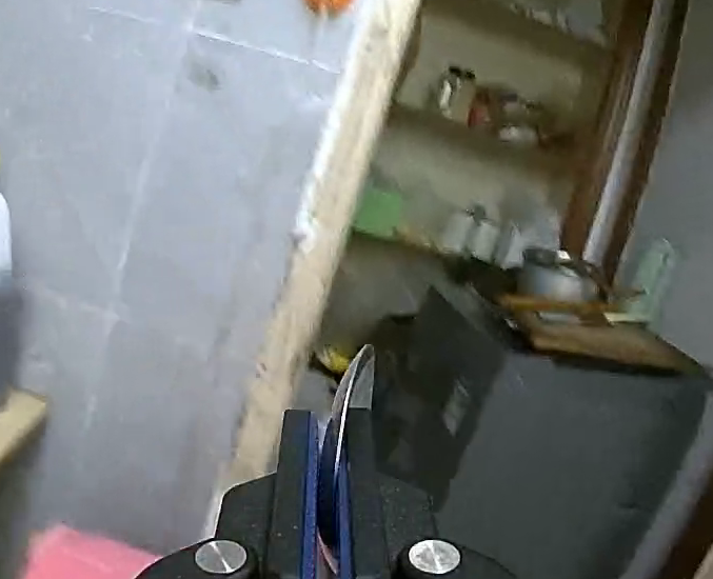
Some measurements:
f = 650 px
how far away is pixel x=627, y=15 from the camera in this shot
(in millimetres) Estimated at 1743 millimetres.
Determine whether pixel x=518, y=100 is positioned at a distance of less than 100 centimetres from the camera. no
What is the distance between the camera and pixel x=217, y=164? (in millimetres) It's about 600 millimetres away.
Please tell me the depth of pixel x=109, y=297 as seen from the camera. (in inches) Close to 24.4 inches.
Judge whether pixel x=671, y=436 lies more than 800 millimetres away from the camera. yes
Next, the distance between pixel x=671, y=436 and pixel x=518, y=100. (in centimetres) It comes to 117.1 centimetres.
